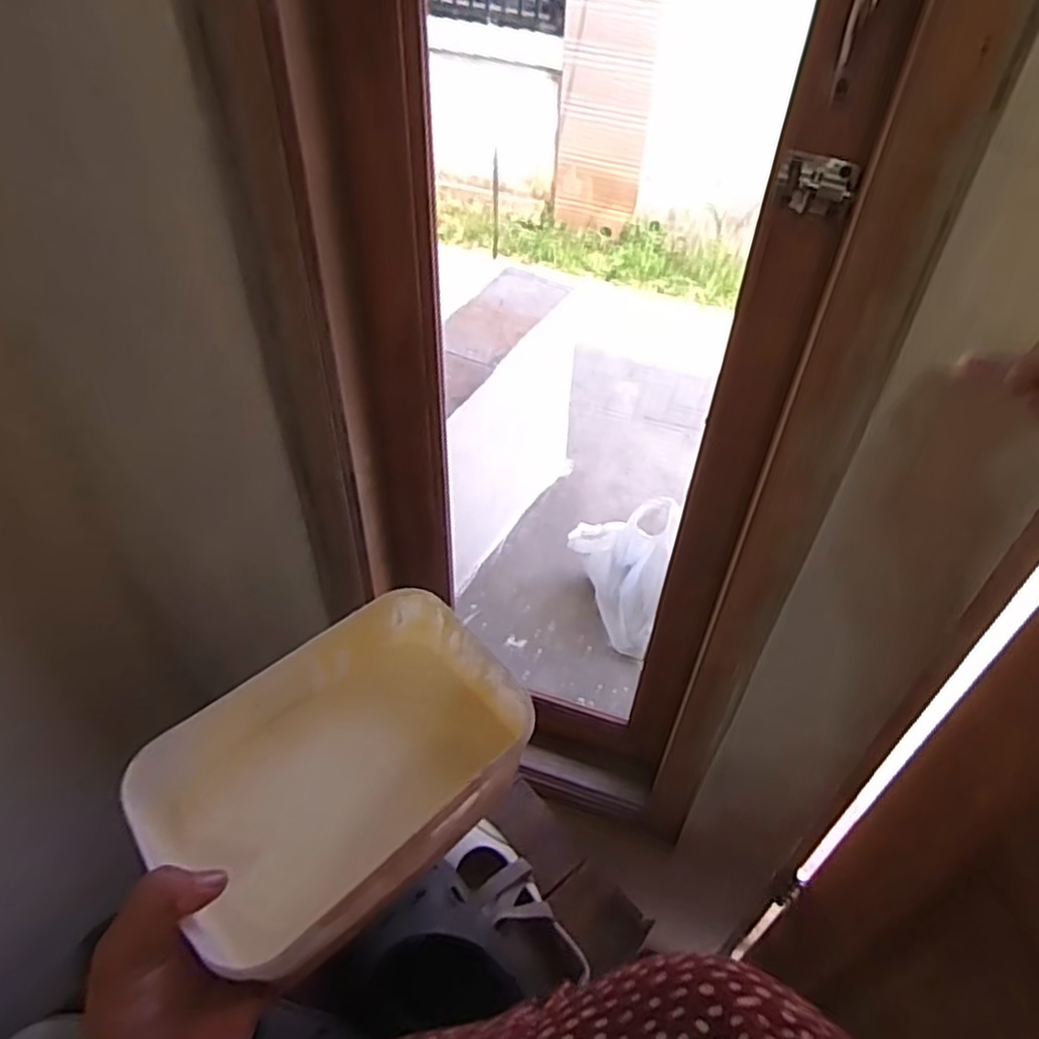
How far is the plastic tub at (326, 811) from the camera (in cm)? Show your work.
Opposite edges: (180, 928), (530, 696)
True size ≈ 24.3 cm
Apparent size = √((530 - 180)² + (928 - 696)²) = 420 px
Focal length ≈ 710 px
Distance = focal length · true size / apparent size = 710 · 24.3 / 420 = 41.1 cm
